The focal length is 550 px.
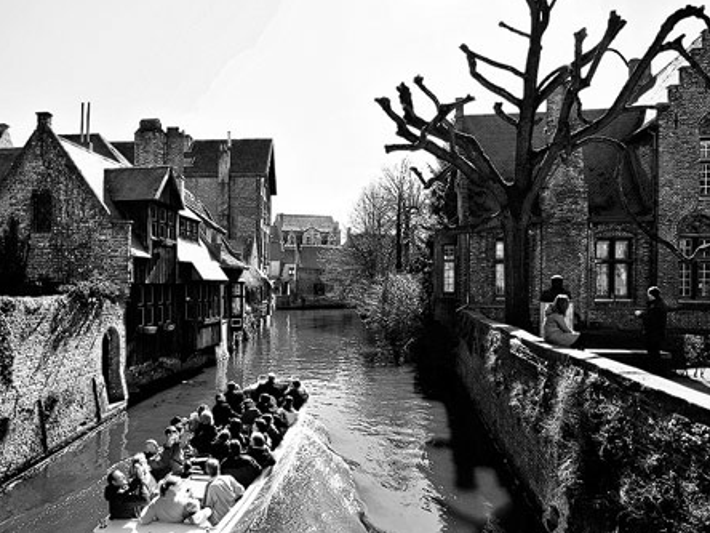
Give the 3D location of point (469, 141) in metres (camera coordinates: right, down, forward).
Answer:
(3.18, -3.52, 16.06)

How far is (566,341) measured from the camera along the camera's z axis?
10.9 meters

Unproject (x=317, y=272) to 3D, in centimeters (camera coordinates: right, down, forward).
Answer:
(-541, 93, 7650)

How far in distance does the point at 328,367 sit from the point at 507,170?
465 inches

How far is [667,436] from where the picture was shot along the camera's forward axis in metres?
5.78

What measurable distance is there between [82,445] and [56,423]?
3.13 ft

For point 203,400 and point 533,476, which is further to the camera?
point 203,400

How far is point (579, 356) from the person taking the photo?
878 cm

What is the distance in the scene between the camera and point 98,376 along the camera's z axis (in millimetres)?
15467

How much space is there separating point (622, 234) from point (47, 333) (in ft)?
66.0

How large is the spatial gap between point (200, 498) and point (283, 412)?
499cm

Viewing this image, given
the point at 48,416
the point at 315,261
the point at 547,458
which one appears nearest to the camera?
the point at 547,458

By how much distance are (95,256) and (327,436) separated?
9.63 metres

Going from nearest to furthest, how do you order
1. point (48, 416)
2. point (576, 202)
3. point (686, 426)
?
point (686, 426) < point (48, 416) < point (576, 202)

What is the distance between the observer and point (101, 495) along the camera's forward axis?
34.2 feet

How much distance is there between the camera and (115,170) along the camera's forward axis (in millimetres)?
19712

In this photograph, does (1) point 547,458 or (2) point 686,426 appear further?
(1) point 547,458

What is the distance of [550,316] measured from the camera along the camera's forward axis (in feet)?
36.9

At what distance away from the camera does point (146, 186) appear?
19.1m

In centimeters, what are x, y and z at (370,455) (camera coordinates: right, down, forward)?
(35, 465, 1340)

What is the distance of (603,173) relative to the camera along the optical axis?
2329 cm

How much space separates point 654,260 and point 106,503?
20200 mm

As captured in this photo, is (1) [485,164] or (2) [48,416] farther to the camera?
(1) [485,164]
